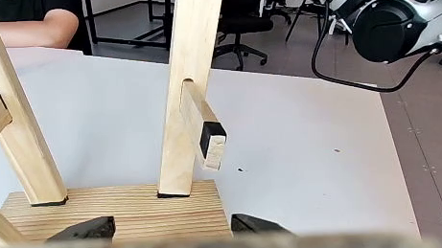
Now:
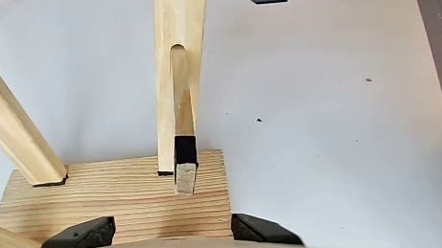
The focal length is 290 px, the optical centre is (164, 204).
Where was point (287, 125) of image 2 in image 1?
[265, 177]
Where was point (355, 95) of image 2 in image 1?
[326, 161]
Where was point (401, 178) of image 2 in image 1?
[366, 229]
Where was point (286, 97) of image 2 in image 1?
[266, 156]
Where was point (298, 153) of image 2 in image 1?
[274, 199]
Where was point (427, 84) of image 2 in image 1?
[389, 159]
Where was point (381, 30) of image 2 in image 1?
[350, 117]
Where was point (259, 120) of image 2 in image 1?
[241, 170]
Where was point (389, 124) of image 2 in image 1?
[356, 185]
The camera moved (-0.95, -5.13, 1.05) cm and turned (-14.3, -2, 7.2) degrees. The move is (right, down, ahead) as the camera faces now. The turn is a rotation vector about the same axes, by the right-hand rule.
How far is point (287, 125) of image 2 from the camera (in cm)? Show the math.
Same point in image 1: (265, 177)
Lens distortion: small
Without the rotation = (265, 177) rotated by (14.3, 2, -7.2) degrees = (274, 85)
Disparity in y = 85 - 125 = -40 px
Pixels from centre = 85 - 204 = -119 px
Depth = (focal length * move down - pixels from centre * move ahead) / disparity = (290 * (-5.13) - (-119) * 1.05) / (-40) = (-1487.7 - (-124.95)) / (-40) = -1362.75 / (-40) = 34.1 cm
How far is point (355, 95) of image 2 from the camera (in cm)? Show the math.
Same point in image 1: (326, 161)
Lens distortion: small
Without the rotation = (326, 161) rotated by (14.3, 2, -7.2) degrees = (342, 57)
Disparity in y = 57 - 95 = -38 px
Pixels from centre = 57 - 204 = -147 px
Depth = (focal length * move down - pixels from centre * move ahead) / disparity = (290 * (-5.13) - (-147) * 1.05) / (-38) = (-1487.7 - (-154.35)) / (-38) = -1333.35 / (-38) = 35.1 cm
